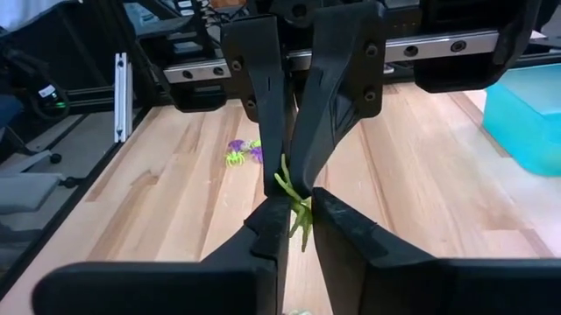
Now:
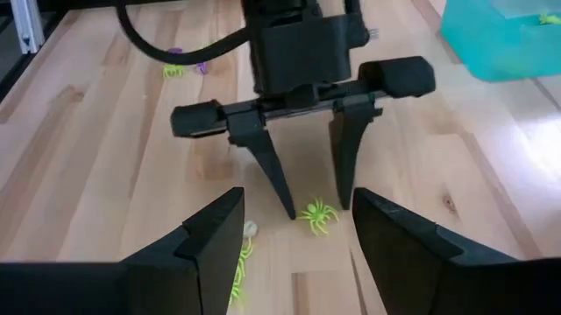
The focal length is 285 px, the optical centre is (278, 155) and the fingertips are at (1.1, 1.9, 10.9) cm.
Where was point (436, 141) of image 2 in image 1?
[495, 236]
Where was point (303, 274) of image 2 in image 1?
out of view
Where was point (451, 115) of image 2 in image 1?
[508, 210]
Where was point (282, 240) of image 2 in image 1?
out of view
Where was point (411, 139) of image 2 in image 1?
[467, 234]
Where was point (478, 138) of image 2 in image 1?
[540, 234]
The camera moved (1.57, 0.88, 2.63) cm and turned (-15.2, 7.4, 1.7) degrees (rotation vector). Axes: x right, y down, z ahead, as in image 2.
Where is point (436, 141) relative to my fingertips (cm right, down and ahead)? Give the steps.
In image 1: (495, 236)
Lens distortion: small
Without the rotation = (495, 236) rotated by (15.2, -7.4, -1.7) degrees = (437, 150)
Shift in y = 150 - 141 = 9 px, too small to triangulate
Depth by eye ≈ 25.5 cm
Right of the camera ≈ 14.3 cm
Down from the camera ≈ -1.3 cm
Offset = (right, down, depth) - fingertips = (14.3, -1.3, 25.5) - (1.1, 1.9, 10.9) = (13.2, -3.2, 14.6) cm
Between the fingers? no
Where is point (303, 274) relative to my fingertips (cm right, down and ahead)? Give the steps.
In image 1: out of view, so can't triangulate
Depth by eye ≈ 19.7 cm
Right of the camera = (x - centre x) · depth / focal length = (303 - 278) · 19.7 / 285 = 1.7 cm
Down from the camera = (y - centre y) · depth / focal length = (274 - 155) · 19.7 / 285 = 8.2 cm
Offset = (right, down, depth) - fingertips = (1.7, 8.2, 19.7) - (1.1, 1.9, 10.9) = (0.6, 6.3, 8.8) cm
Between the fingers? no
